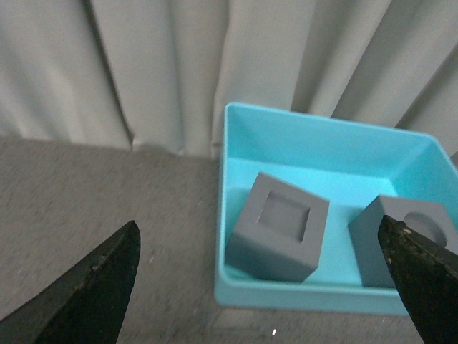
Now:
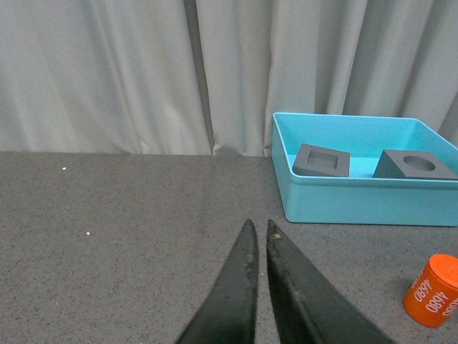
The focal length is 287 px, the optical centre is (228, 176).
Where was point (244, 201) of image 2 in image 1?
[159, 250]
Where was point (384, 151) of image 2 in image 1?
[379, 198]
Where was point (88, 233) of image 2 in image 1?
out of view
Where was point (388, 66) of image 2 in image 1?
[422, 56]
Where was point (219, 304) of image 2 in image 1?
on the gripper
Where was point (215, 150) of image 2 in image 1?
[135, 144]
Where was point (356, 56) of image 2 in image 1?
[375, 29]
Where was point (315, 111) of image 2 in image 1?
[292, 106]
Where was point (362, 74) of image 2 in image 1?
[376, 59]
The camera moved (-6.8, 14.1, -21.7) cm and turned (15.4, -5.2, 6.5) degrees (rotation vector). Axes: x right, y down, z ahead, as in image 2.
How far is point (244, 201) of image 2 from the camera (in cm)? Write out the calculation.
Same point in image 1: (159, 250)
Lens distortion: small
With the camera's turn undone = (159, 250) rotated by (-15.4, 5.2, -6.5) degrees = (194, 345)
Parallax in y = 345 − 201 = 144 px
Pixels from centre = 345 − 176 = 169 px
Depth = (focal length × move down − pixels from centre × move ahead) / parallax = (287 × 14.1 − 169 × (-21.7)) / 144 = (4046.7 − (-3667.3)) / 144 = 7714 / 144 = 53.6 cm
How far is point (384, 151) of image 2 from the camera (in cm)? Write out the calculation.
Same point in image 1: (379, 198)
Lens distortion: small
With the camera's turn undone = (379, 198) rotated by (-15.4, 5.2, -6.5) degrees = (430, 261)
Parallax in y = 261 − 151 = 110 px
Pixels from centre = 261 − 176 = 85 px
Depth = (focal length × move down − pixels from centre × move ahead) / parallax = (287 × 14.1 − 85 × (-21.7)) / 110 = (4046.7 − (-1844.5)) / 110 = 5891.2 / 110 = 53.6 cm
